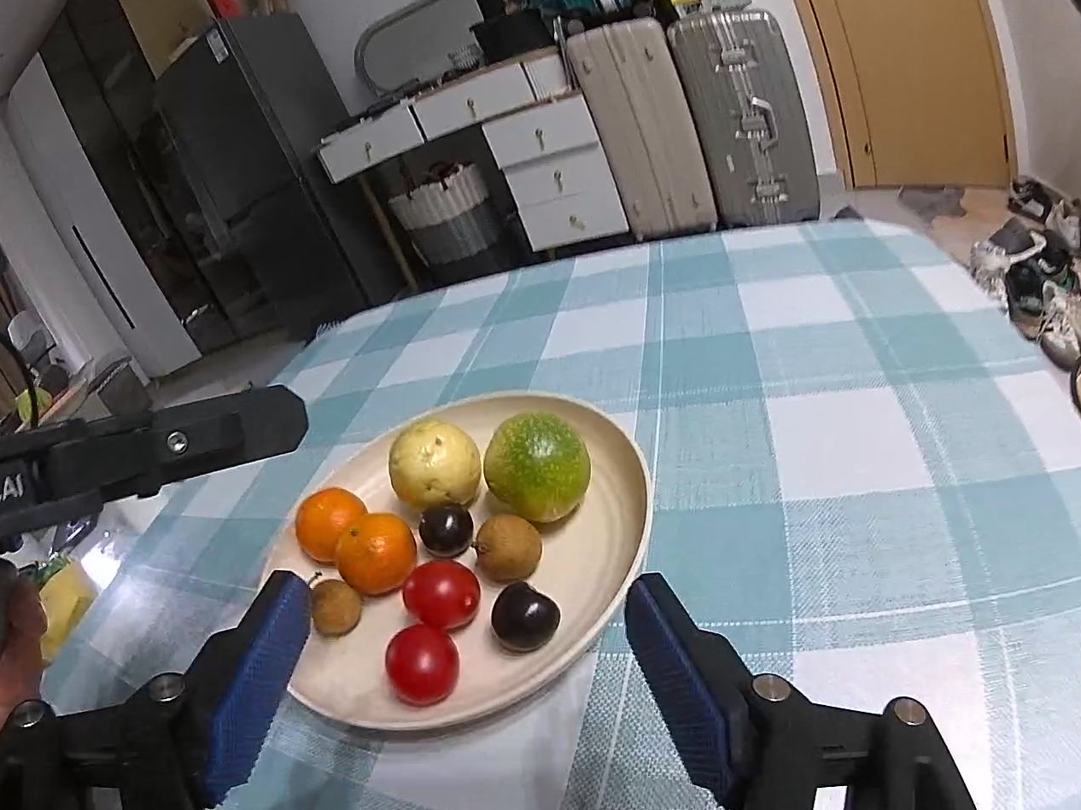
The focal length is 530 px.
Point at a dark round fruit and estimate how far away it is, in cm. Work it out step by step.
Position in the image: (526, 620)
Edge pixels: (494, 602), (551, 637)
Size in the image = √((551 - 494)² + (637 - 602)²) = 67 px
Physical size ≈ 2.5 cm
Depth = focal length · physical size / size in the image = 530 · 2.5 / 67 = 19.8 cm
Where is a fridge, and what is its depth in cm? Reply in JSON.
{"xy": [251, 101], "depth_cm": 150.5}
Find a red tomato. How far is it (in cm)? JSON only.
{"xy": [422, 655], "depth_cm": 18.1}
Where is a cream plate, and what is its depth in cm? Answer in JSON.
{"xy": [593, 551], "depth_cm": 21.8}
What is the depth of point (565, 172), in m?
1.461
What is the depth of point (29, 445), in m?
0.079
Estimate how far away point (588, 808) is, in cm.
13.9
